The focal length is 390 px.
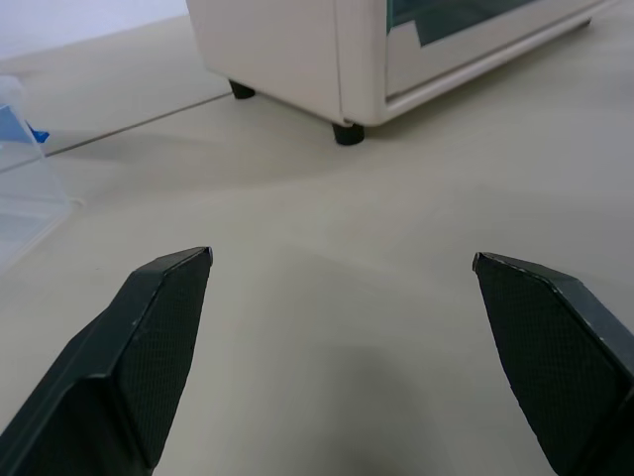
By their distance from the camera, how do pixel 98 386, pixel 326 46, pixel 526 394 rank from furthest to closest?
1. pixel 326 46
2. pixel 526 394
3. pixel 98 386

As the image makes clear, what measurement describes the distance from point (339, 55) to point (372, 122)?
1.50 inches

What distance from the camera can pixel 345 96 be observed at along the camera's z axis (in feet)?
0.695

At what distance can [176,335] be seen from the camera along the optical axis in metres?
0.075

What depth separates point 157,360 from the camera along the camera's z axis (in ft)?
0.221

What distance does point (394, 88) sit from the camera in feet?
0.675

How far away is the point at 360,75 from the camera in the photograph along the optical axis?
0.197 meters

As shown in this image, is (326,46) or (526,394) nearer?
(526,394)

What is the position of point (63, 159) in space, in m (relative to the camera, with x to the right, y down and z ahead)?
(-0.182, -0.058, 0.278)

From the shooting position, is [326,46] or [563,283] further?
[326,46]

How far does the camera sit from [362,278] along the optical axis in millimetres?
147

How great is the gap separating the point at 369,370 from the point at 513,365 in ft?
0.141

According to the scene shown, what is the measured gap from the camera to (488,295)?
0.304 ft

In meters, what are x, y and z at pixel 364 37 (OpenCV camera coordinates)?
(0.022, -0.095, 0.182)

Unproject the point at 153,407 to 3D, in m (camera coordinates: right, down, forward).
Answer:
(-0.028, 0.029, 0.066)

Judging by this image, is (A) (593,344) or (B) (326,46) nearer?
(A) (593,344)

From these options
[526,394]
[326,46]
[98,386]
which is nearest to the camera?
[98,386]

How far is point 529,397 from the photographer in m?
0.075

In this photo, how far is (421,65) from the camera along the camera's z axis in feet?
0.692

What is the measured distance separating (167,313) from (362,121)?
6.59 inches

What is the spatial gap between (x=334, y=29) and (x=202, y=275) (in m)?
0.155

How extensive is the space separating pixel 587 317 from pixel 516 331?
0.057ft
